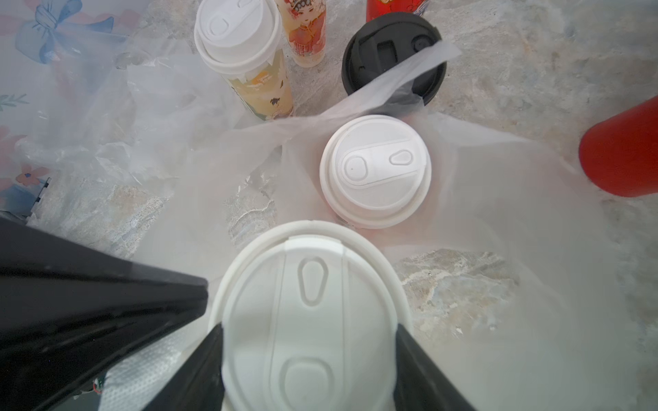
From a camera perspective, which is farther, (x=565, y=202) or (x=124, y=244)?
(x=124, y=244)

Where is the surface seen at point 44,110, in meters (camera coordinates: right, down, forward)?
(-0.519, -0.171, 0.442)

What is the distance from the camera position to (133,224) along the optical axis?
1.300 feet

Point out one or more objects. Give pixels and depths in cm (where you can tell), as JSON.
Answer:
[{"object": "white-lidded red cup", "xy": [310, 278], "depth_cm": 9.0}, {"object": "clear bag", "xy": [498, 184]}]

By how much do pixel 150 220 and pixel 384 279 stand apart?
42.9 cm

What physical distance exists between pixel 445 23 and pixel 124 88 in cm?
60.3

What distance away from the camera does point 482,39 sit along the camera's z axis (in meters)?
0.381

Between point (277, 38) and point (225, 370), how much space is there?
0.257 metres

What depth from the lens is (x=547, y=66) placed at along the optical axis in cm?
35.9

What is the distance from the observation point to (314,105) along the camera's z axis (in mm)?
399

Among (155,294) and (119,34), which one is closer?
(155,294)

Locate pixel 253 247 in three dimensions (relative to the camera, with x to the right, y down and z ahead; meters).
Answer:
(-0.026, 0.017, 0.098)

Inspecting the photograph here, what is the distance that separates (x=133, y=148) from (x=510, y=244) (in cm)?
63.2

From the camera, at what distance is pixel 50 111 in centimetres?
44.5

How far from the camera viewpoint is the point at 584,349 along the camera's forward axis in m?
0.293

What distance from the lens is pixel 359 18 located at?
0.418 metres

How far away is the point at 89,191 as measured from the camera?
41.8 centimetres

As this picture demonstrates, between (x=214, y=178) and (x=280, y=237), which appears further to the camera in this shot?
(x=214, y=178)
